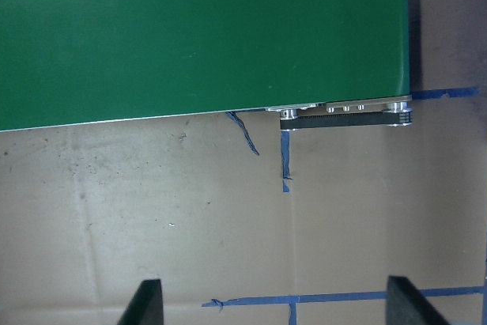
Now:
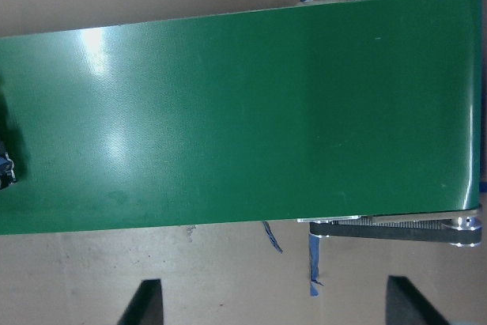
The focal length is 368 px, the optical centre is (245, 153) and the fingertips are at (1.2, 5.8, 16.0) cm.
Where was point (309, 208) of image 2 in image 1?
[277, 98]
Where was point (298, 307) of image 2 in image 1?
[273, 202]
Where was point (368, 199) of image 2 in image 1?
[324, 87]
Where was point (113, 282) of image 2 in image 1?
[116, 186]
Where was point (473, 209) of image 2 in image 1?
[406, 96]
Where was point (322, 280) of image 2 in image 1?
[292, 177]
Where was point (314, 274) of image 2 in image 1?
[285, 173]
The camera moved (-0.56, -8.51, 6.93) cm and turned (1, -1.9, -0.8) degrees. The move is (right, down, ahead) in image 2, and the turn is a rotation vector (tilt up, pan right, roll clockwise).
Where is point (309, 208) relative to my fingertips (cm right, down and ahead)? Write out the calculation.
Same point in image 1: (277, 98)
Lens distortion: small
Corrected for the turn = (277, 98) rotated by (-1, 1.9, 0.8) degrees = (290, 105)
Shift in y = 105 - 208 = -103 px
Pixels from centre = 105 - 153 = -48 px
Depth = (focal length * move down - pixels from centre * move ahead) / shift = (368 * (-8.51) - (-48) * 6.93) / (-103) = (-3131.68 - (-332.64)) / (-103) = -2799.04 / (-103) = 27.2 cm
Right of the camera = (x - centre x) * depth / focal length = (309 - 245) * 27.2 / 368 = 4.7 cm
Down from the camera = (y - centre y) * depth / focal length = (208 - 153) * 27.2 / 368 = 4.1 cm
From the fingertips = (right, down, depth) - fingertips = (4.7, 4.1, 27.2) - (1.2, 5.8, 16.0) = (3.5, -1.7, 11.2) cm
Would the fingertips close on that exact spot? no
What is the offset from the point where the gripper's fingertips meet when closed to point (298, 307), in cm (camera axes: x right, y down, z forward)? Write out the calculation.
Same point in image 1: (273, 202)
Lens distortion: small
Corrected for the turn = (273, 202) rotated by (-1, 1.9, 0.8) degrees = (285, 209)
Shift in y = 209 - 307 = -98 px
Pixels from centre = 209 - 153 = 56 px
Depth = (focal length * move down - pixels from centre * move ahead) / shift = (368 * (-8.51) - 56 * 6.93) / (-98) = (-3131.68 - 388.08) / (-98) = -3519.76 / (-98) = 35.9 cm
Right of the camera = (x - centre x) * depth / focal length = (298 - 245) * 35.9 / 368 = 5.2 cm
Down from the camera = (y - centre y) * depth / focal length = (307 - 153) * 35.9 / 368 = 15.0 cm
From the fingertips = (right, down, depth) - fingertips = (5.2, 15.0, 35.9) - (1.2, 5.8, 16.0) = (4.0, 9.2, 19.9) cm
Would the fingertips close on that exact spot? no
